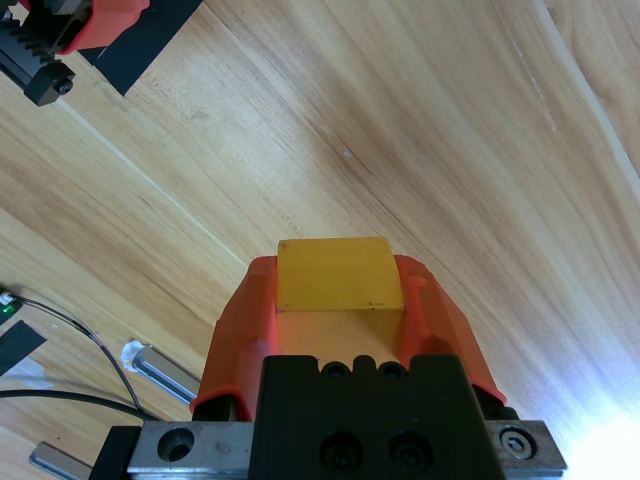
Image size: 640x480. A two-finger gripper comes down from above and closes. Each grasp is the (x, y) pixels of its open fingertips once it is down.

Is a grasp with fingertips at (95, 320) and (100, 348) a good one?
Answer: No

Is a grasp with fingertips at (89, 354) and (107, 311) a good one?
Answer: Yes

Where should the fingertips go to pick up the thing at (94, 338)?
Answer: [[88, 342], [113, 331]]

